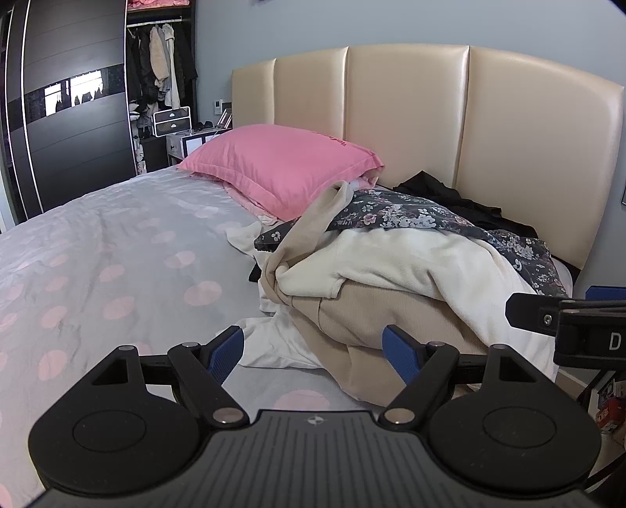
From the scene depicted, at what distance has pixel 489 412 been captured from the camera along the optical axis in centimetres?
5.4

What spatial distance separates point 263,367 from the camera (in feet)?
1.162

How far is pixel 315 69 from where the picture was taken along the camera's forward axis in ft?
3.183

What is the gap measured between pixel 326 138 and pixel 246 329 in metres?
0.717

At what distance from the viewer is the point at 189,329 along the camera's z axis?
40.9 cm

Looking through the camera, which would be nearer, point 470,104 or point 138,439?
point 138,439

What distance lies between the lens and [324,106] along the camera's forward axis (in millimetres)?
1012

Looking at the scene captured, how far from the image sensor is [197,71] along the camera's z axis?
1883mm

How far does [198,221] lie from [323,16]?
1.012 m

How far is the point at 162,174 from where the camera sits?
121.5 centimetres

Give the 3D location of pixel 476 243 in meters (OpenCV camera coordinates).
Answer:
(0.192, -0.022, 0.317)

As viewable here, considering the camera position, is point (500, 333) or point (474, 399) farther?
point (500, 333)

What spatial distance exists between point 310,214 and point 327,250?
0.073 m

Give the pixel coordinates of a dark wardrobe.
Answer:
(71, 110)

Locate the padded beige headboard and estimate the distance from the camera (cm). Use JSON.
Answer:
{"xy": [407, 117], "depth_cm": 79.3}

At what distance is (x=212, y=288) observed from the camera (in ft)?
1.631

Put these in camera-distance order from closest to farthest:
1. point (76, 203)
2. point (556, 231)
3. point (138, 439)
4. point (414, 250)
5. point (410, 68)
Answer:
point (138, 439) → point (414, 250) → point (556, 231) → point (410, 68) → point (76, 203)

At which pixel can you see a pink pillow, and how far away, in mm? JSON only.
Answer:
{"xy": [282, 164], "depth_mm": 818}

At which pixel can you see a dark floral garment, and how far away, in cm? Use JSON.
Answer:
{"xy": [399, 215], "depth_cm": 35.8}

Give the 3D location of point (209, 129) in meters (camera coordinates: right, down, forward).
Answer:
(-0.706, -0.868, 1.686)

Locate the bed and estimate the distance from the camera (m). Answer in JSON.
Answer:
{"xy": [117, 254], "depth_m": 0.597}

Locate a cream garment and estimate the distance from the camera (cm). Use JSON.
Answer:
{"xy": [411, 266], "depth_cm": 27.0}

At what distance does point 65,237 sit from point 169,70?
184.6 centimetres
